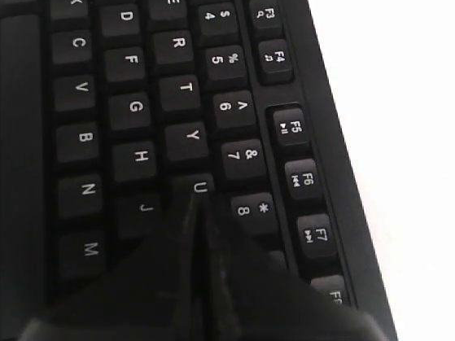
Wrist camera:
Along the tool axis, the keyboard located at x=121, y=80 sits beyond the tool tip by 0.046 metres.
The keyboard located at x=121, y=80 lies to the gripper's left.
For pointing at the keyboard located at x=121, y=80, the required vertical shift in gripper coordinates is up.
